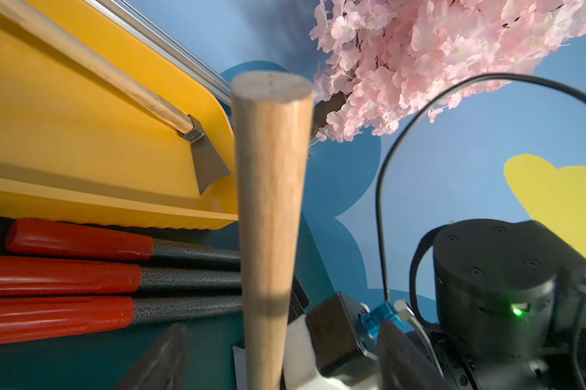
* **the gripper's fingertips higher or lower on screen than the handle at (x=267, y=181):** lower
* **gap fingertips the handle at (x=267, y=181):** 61 mm
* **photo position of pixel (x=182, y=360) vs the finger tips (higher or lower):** lower
